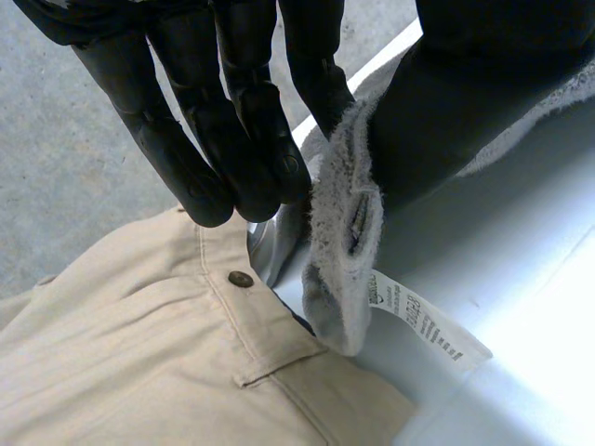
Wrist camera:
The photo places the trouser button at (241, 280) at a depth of 26.0cm.
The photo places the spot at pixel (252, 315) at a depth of 23.1cm.
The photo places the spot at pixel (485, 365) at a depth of 17.5cm.
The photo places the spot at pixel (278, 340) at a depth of 21.2cm.
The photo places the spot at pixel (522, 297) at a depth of 18.5cm.
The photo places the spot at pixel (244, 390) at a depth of 18.7cm.
